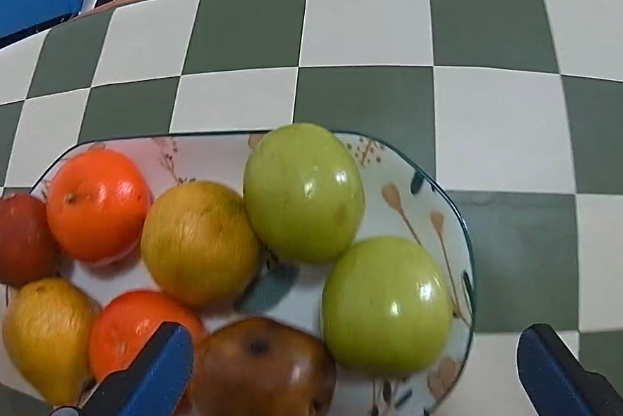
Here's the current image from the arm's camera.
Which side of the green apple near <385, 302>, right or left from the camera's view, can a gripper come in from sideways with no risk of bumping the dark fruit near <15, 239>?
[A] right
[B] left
A
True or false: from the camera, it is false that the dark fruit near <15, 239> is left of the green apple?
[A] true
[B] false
B
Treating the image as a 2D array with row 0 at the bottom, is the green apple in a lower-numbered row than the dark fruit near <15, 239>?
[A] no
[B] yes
B
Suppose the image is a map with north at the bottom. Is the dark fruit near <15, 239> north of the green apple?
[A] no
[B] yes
A
